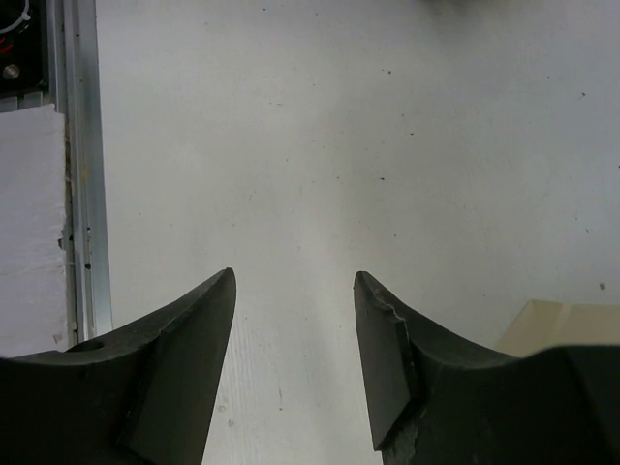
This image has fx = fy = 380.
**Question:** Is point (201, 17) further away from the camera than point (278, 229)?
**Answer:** yes

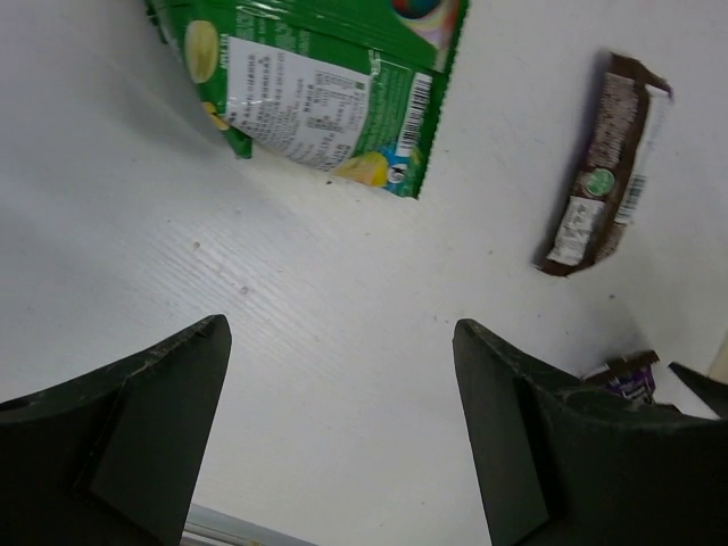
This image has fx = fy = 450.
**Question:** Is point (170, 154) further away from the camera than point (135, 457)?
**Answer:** yes

